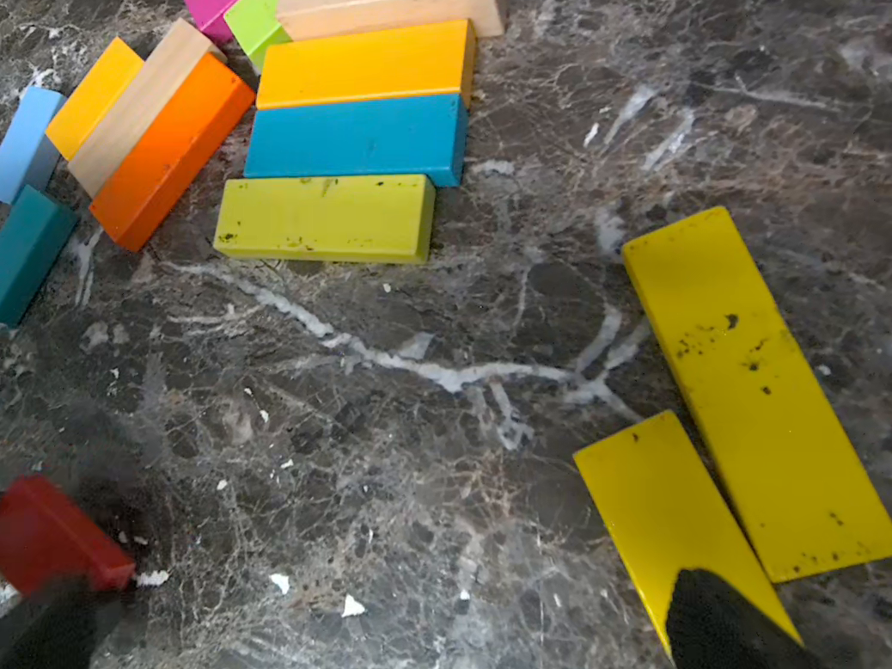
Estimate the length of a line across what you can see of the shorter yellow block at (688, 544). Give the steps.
Physical span ≈ 3.0 cm
Endpoints: (628, 575), (735, 521)
Span in pixels = sqrt((735 - 628)^2 + (575 - 521)^2) = 120 px
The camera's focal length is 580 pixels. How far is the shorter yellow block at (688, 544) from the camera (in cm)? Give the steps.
Depth = focal length * physical span / span in pixels = 580 * 3.0 / 120 = 14.5 cm
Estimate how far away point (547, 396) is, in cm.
18.8
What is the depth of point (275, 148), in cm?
24.0
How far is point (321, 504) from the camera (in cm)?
20.7
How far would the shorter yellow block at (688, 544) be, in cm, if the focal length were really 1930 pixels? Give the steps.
Depth = focal length * physical span / span in pixels = 1930 * 3.0 / 120 = 48.2 cm
